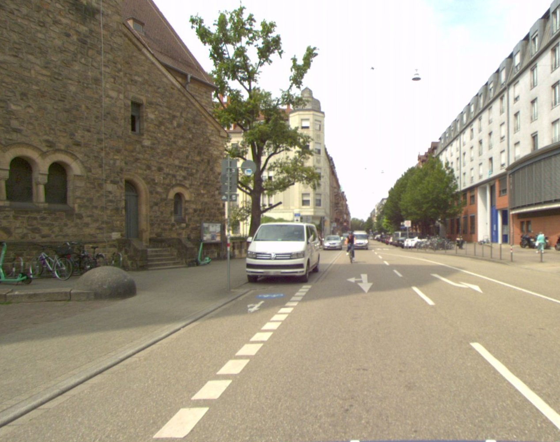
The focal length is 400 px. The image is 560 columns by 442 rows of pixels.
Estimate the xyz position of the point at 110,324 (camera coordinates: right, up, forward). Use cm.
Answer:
(-298, -193, 802)

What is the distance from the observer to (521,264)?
1852 cm

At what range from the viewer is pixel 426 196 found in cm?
4835

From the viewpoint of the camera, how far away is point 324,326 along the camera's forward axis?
7.21 m

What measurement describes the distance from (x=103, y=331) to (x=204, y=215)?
14.1m

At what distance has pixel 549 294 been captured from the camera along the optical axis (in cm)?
970

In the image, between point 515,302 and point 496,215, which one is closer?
point 515,302

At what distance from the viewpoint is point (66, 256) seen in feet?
43.5

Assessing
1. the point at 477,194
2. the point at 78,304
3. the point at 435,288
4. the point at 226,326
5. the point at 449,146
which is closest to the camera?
the point at 226,326

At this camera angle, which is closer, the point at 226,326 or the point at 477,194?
the point at 226,326

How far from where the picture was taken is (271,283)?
44.7 ft

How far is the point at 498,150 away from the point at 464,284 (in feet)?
106

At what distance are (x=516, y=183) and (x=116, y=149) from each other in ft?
99.5

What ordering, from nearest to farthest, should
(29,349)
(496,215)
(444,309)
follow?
(29,349)
(444,309)
(496,215)

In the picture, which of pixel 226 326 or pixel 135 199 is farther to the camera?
pixel 135 199

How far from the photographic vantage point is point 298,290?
11719 millimetres

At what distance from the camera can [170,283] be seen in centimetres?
1346

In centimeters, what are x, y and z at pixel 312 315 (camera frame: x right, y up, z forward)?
(73, -193, 809)

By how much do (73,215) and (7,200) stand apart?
178cm

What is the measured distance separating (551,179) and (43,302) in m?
29.2

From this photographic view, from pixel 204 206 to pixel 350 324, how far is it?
1531cm

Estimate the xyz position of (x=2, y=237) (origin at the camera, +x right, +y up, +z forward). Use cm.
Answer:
(-789, -53, 1367)

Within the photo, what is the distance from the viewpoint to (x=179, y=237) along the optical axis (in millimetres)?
20141
